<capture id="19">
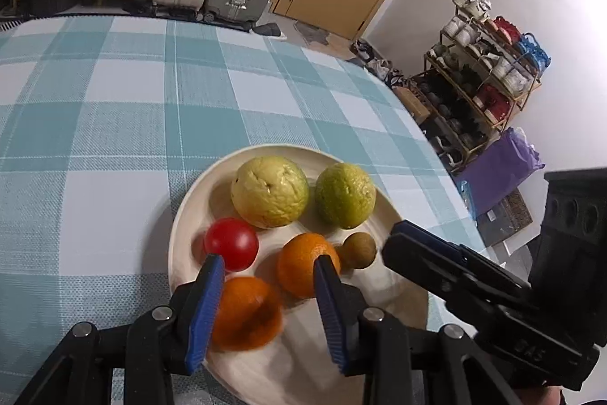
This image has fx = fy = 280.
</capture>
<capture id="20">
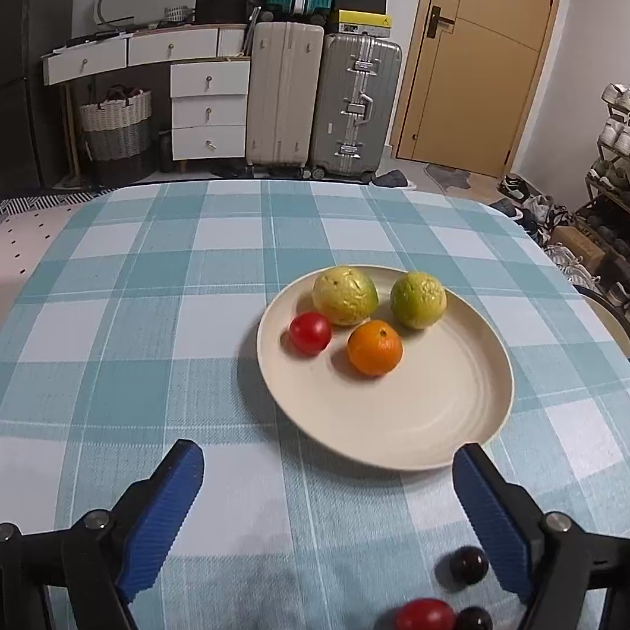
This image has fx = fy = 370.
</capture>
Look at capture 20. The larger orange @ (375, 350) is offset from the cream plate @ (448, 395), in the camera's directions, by 0.070 m to the left, 0.042 m up and 0.016 m back.
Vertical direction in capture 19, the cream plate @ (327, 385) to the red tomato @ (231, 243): up.
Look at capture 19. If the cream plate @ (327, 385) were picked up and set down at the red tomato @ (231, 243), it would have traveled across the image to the left.
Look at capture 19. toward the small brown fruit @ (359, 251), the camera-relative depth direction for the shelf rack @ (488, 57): closer
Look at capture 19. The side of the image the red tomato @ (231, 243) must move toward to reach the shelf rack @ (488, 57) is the right.
